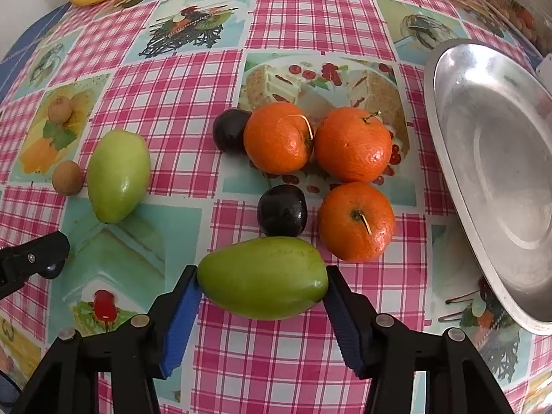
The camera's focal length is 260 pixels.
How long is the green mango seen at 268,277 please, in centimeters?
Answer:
5.2 centimeters or so.
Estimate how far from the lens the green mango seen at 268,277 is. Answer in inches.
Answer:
Looks like 3.8 inches.
